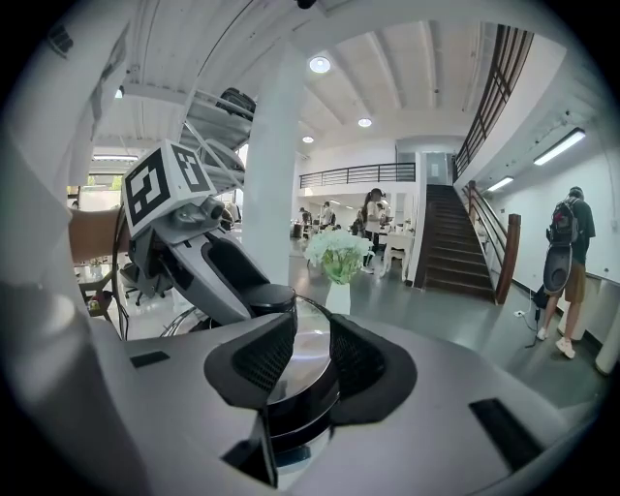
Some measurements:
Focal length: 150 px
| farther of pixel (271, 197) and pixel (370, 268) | pixel (370, 268) |
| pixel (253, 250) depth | 0.85 m |
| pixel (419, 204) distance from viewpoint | 1.84 m |
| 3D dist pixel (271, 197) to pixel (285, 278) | 0.57 m |
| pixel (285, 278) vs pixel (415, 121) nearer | pixel (285, 278) |
